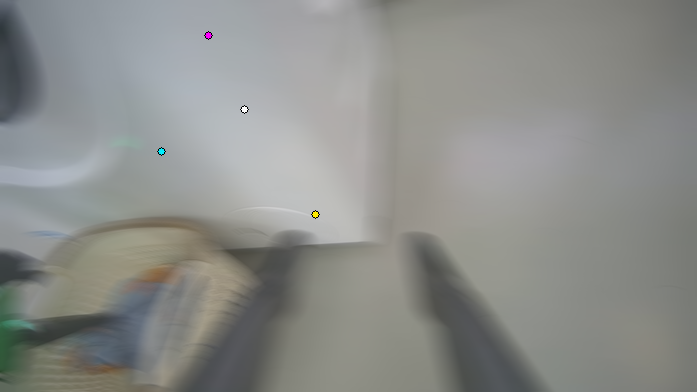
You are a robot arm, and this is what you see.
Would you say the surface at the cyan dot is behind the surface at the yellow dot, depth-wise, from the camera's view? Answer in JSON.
{"answer": false}
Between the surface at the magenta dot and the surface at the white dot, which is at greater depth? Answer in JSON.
{"answer": "surface at the white dot"}
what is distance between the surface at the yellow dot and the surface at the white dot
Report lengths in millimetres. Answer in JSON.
{"answer_mm": 142}
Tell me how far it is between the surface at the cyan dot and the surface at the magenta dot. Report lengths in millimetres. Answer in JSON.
{"answer_mm": 129}
